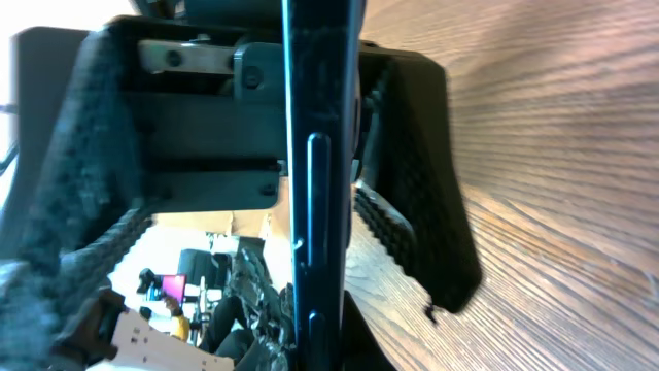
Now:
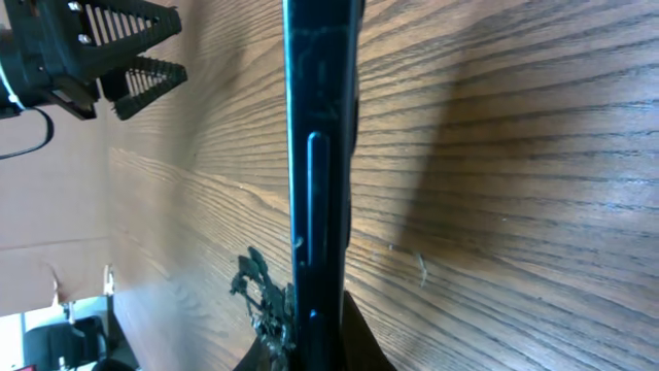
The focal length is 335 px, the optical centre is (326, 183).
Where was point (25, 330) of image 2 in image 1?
[183, 247]
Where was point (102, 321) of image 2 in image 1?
[232, 259]
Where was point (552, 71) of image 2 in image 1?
out of view
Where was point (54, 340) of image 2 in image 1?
[198, 262]
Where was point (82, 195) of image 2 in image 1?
hidden
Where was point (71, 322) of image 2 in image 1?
[212, 252]
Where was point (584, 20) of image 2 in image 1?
out of view
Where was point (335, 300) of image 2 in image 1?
on the gripper
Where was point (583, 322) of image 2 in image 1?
out of view
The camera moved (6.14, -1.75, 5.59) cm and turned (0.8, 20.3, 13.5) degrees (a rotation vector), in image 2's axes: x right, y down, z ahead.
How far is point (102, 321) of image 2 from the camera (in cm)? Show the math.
In image 1: (232, 259)
Lens distortion: small
With the camera's turn undone = (232, 259) rotated by (-0.8, -20.3, -13.5) degrees = (110, 317)
Disparity in x = 110 - 102 = 8 px, too small to triangulate
Depth by eye ≈ 291.0 cm
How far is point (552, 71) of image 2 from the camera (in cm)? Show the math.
In image 1: out of view, so can't triangulate
Depth by eye ≈ 12.4 cm
